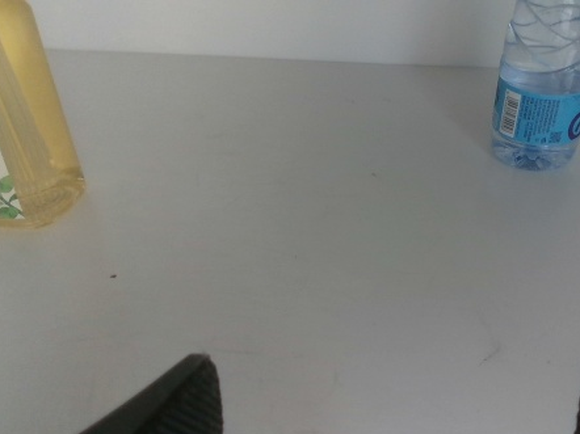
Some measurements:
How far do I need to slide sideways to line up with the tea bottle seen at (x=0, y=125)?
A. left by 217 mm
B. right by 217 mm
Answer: A. left by 217 mm
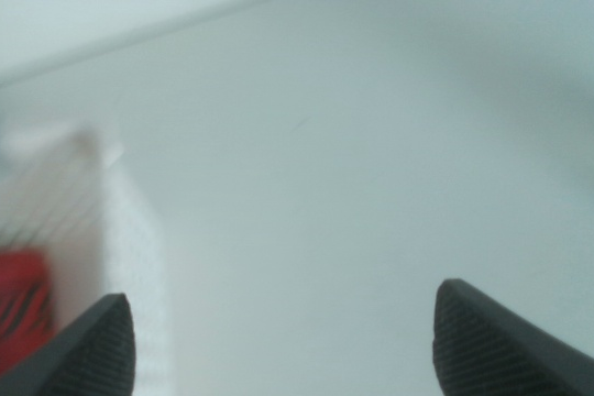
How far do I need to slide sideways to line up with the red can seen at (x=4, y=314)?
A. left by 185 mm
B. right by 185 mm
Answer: A. left by 185 mm
